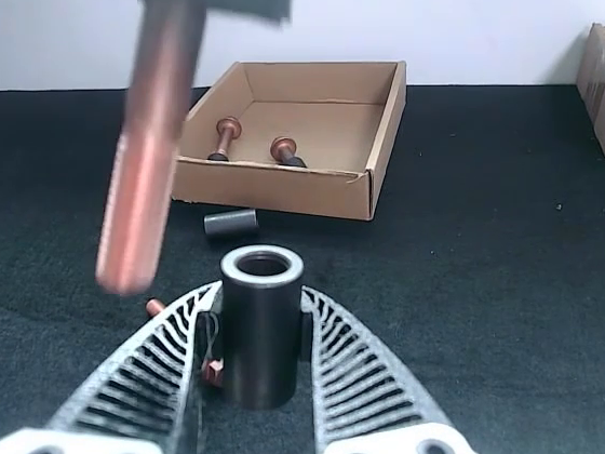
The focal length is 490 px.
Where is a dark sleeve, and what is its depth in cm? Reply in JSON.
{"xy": [260, 328], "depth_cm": 11.4}
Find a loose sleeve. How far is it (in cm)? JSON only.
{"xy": [229, 222], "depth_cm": 32.1}
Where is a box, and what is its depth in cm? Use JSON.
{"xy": [366, 186], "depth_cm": 30.2}
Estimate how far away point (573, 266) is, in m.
0.269
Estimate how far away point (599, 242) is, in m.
0.280
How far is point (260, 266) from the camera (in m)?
0.127
